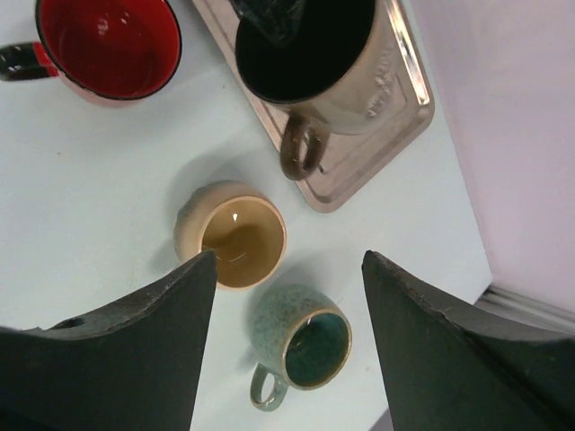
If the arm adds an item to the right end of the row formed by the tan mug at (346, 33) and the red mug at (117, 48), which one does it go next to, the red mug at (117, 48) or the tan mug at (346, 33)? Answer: The tan mug.
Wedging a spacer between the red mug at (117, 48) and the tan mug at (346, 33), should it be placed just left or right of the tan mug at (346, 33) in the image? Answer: Left.
